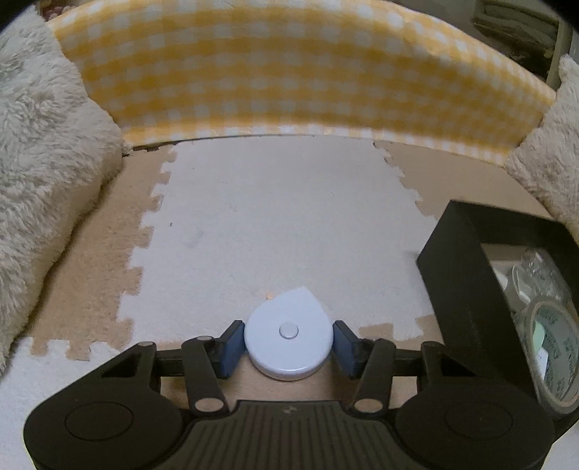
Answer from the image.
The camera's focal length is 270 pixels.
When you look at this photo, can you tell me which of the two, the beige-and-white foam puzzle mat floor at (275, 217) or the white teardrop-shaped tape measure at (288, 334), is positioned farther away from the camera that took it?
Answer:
The beige-and-white foam puzzle mat floor
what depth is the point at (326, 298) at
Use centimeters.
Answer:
19.4 cm
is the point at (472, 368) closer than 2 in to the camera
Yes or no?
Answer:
No
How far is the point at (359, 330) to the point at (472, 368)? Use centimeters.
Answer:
10.9 cm
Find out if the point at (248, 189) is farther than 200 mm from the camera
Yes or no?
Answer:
Yes
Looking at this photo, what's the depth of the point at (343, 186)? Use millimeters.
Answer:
282 mm
